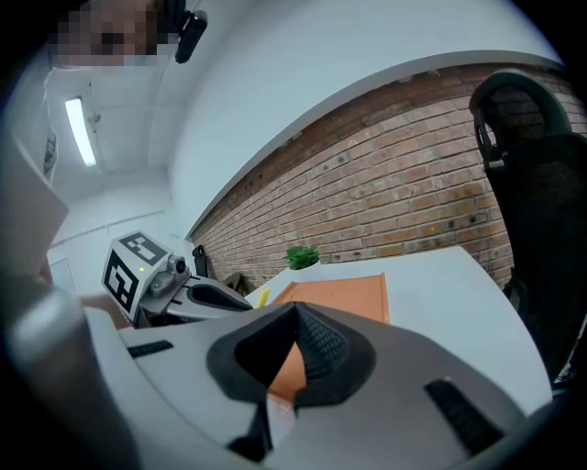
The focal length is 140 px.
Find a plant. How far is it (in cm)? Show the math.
Pixel: (300, 257)
Endpoints: (285, 257), (318, 257)
Apparent size = 318 - 285 = 33 px
Physical size ~ 10.8 cm
Depth = focal length * physical size / apparent size = 140 * 10.8 / 33 = 45.8 cm
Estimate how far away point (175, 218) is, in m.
2.48
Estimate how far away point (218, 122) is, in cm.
87.1
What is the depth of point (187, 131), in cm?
128.8
